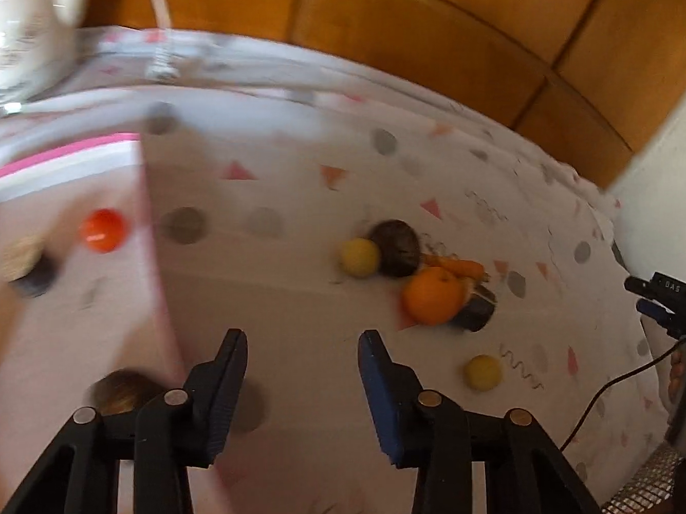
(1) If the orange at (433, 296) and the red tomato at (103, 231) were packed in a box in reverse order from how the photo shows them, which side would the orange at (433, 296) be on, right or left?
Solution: Left
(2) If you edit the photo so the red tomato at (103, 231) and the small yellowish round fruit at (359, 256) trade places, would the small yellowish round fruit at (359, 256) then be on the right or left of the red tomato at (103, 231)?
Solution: Left
